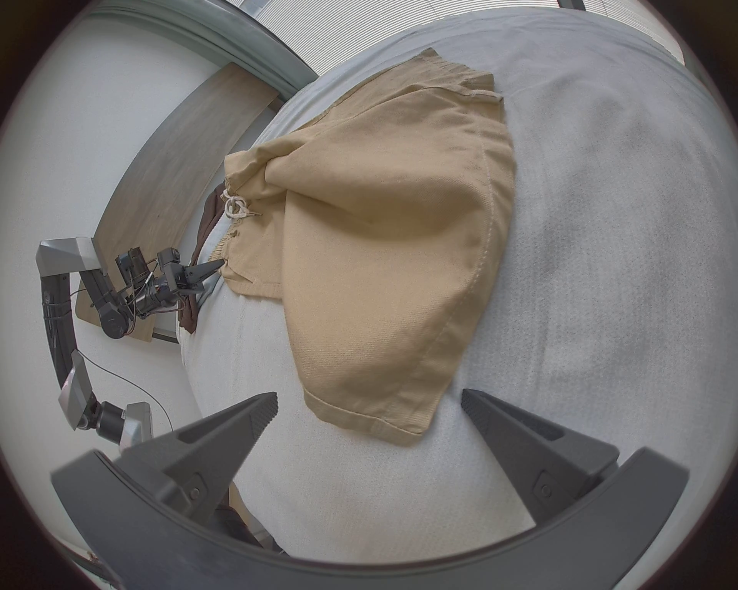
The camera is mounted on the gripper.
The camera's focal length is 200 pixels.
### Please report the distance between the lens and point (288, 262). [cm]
Maybe 12.5 centimetres.

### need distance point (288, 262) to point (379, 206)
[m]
Roughly 0.067 metres.

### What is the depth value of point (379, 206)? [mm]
I'd say 106 millimetres.

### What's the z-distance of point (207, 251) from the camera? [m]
Around 0.357 metres.

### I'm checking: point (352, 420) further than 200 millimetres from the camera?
No.

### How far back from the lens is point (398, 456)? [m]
Somewhere near 0.080 metres.

